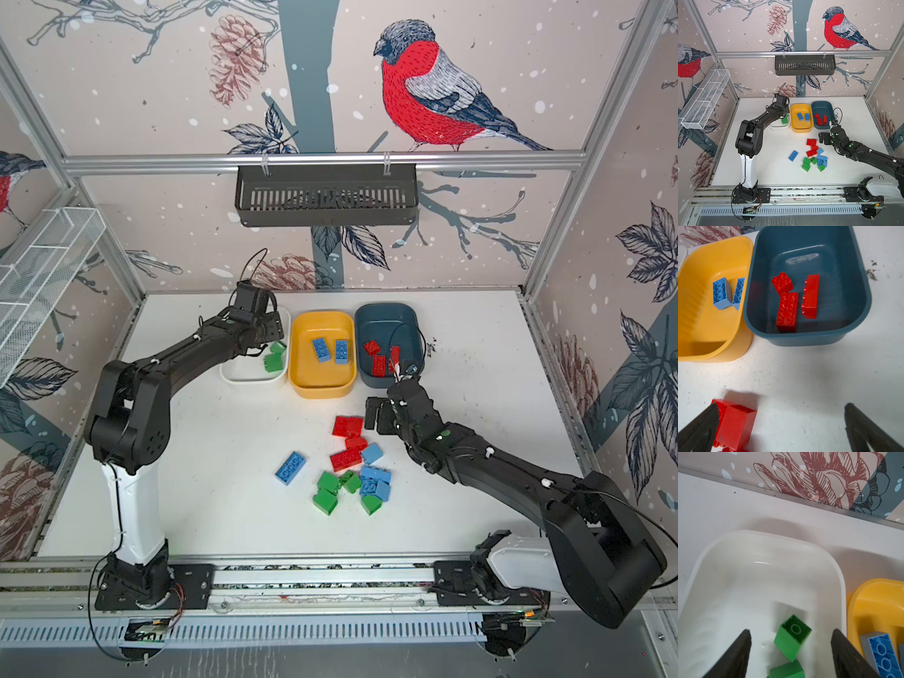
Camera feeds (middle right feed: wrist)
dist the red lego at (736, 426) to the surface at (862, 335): 21.3 cm.
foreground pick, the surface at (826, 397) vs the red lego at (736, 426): The red lego at (736, 426).
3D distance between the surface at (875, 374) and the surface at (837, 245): 23.2 cm.
